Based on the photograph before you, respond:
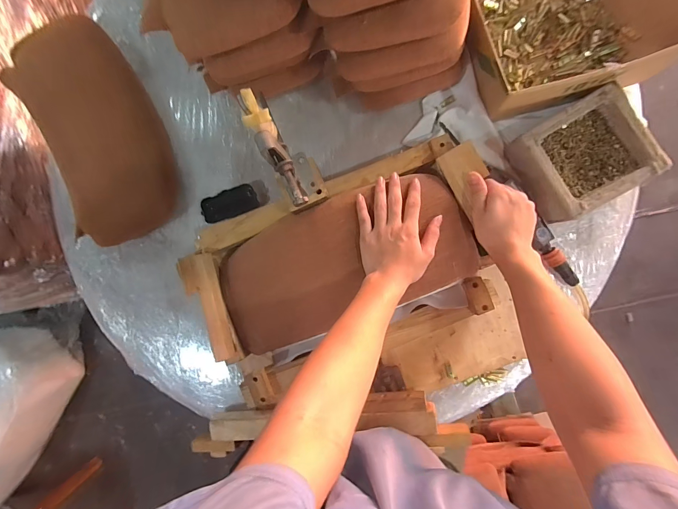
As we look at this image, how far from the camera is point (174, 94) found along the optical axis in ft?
2.16

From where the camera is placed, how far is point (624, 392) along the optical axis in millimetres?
335

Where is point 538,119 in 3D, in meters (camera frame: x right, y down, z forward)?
(0.352, -0.240, 0.577)

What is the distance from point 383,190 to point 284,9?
0.28m

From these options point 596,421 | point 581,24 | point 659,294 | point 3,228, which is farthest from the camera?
point 659,294

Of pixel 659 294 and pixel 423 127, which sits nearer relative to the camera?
pixel 423 127

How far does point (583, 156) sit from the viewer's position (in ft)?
1.86

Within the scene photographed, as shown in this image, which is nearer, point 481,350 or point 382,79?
point 382,79

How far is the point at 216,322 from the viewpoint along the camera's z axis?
21.70 inches

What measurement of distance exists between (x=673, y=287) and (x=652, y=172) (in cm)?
111.5

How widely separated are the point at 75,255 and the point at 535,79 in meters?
0.94

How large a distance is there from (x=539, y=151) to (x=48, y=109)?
0.87 m

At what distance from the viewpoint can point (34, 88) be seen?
0.57m

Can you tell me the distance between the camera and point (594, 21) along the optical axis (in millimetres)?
577

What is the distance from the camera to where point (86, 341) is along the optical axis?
1.50 m

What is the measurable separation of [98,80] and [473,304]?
0.81 metres

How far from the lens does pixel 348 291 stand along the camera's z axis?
0.51m

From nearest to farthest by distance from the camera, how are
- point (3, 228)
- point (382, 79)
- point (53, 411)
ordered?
point (382, 79) < point (3, 228) < point (53, 411)

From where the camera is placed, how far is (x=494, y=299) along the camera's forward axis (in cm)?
55.2

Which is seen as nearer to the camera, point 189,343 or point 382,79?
point 382,79

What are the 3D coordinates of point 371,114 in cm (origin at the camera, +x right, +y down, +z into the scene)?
(6.2, -27.0, 62.3)

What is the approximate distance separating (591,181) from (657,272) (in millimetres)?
1059

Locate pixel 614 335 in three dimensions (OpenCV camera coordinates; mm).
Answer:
(1076, 315, 1292)
